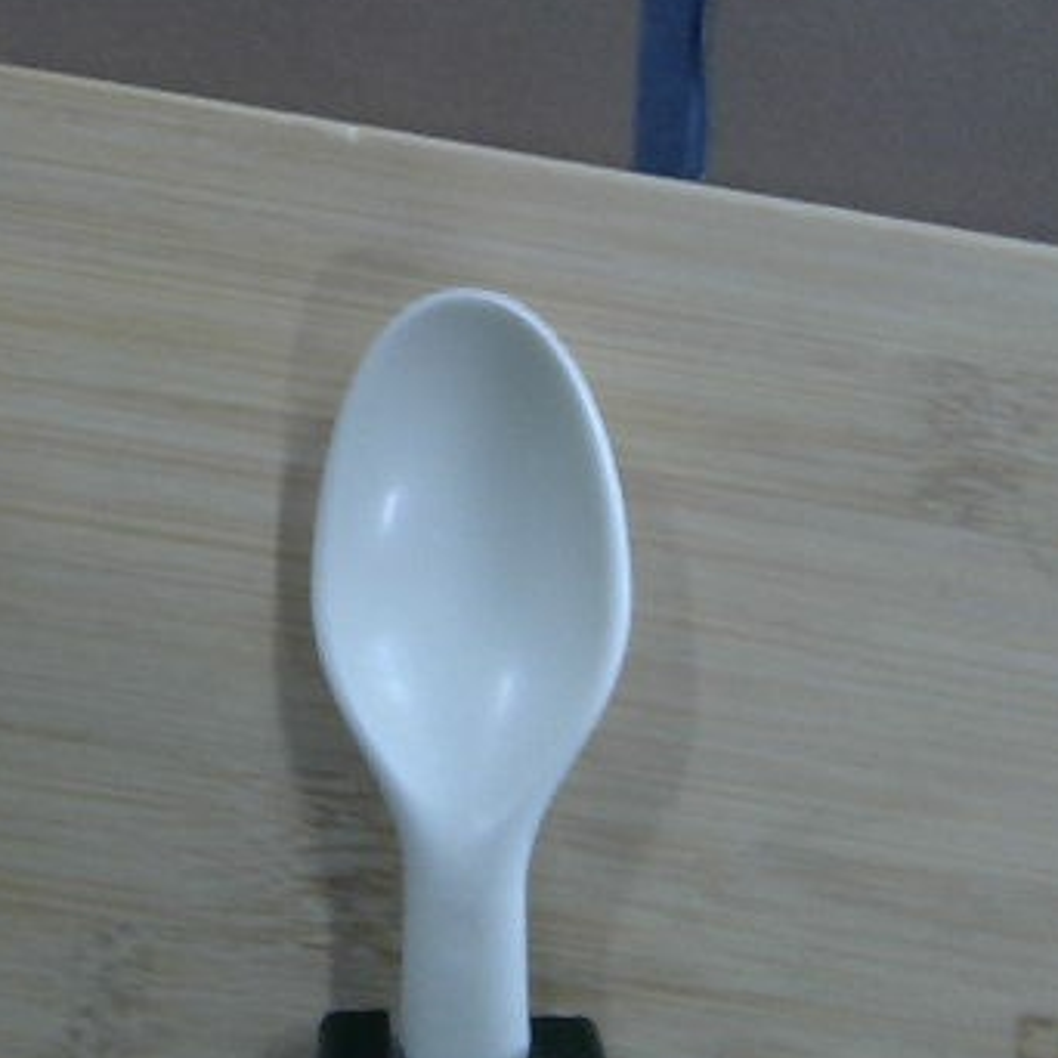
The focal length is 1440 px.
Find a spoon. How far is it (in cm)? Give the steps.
Position in the image: (471, 586)
Edge pixels: (329, 679), (614, 679)
Size in the image = 614 - 329 = 285 px
Actual size ~ 3.0 cm
Distance = focal length * actual size / size in the image = 1440 * 3.0 / 285 = 15.2 cm
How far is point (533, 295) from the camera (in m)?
0.168
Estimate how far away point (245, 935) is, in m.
0.159
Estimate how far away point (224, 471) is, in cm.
16.4
